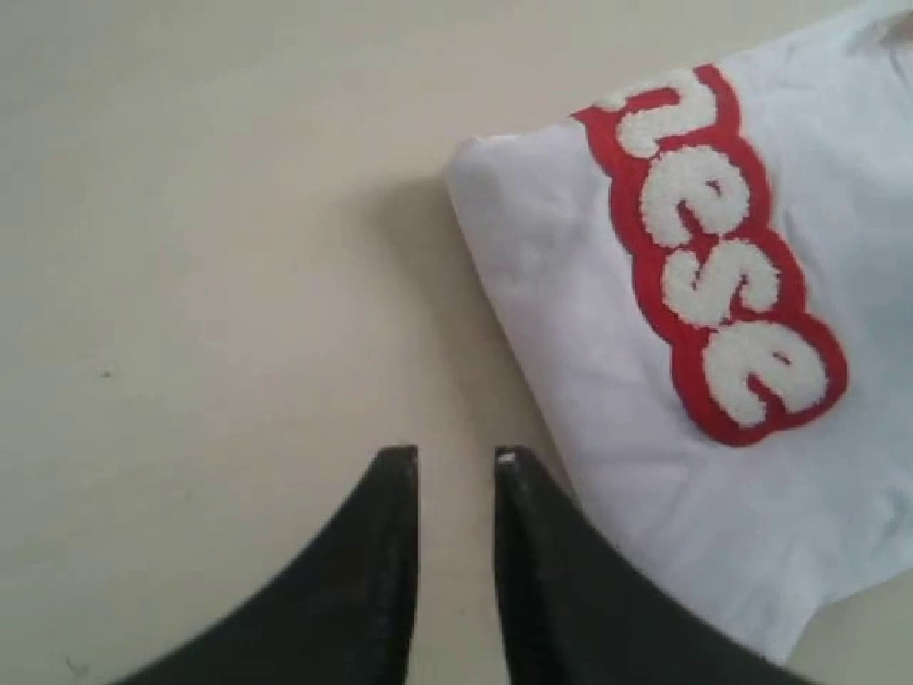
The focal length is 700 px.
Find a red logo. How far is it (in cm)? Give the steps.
Position in the image: (759, 367)
Edge pixels: (640, 86), (782, 429)
Apparent size = √((782 - 640)² + (429 - 86)²) = 371 px
Physical size ≈ 14.7 cm
Distance = focal length × physical size / apparent size = 700 × 14.7 / 371 = 27.7 cm
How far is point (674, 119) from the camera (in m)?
0.284
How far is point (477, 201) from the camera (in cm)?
28.7
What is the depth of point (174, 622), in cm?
26.9
